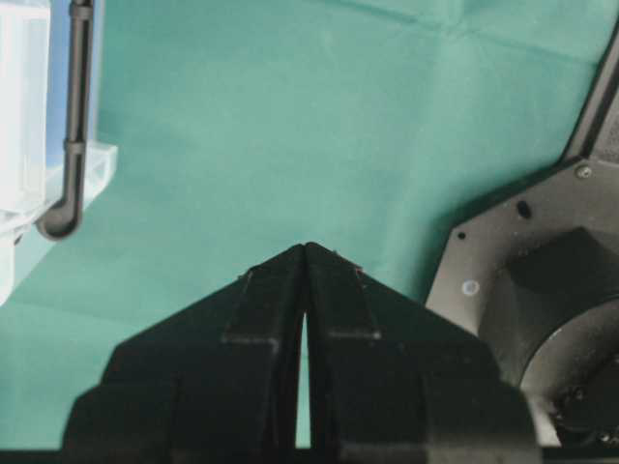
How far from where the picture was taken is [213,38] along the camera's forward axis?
1.192 feet

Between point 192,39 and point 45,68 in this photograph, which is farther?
point 192,39

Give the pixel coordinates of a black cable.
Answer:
[72,113]

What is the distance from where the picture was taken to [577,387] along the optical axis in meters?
0.355

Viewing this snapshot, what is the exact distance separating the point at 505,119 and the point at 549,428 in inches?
7.26

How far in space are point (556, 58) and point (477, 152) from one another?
68mm

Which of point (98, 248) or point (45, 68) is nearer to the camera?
point (45, 68)

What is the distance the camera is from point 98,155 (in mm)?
369

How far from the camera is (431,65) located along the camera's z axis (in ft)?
1.199

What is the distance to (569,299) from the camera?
34.1 centimetres

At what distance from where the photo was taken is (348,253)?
413 millimetres

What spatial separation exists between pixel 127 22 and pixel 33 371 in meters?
0.257

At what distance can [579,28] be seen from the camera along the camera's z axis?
0.355 meters

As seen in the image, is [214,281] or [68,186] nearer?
[68,186]

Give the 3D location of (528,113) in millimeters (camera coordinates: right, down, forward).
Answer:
(133, -77, 375)

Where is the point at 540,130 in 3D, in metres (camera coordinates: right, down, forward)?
(0.141, -0.068, 0.378)

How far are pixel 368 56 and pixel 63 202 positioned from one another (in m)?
0.188

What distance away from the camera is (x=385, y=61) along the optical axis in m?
0.366
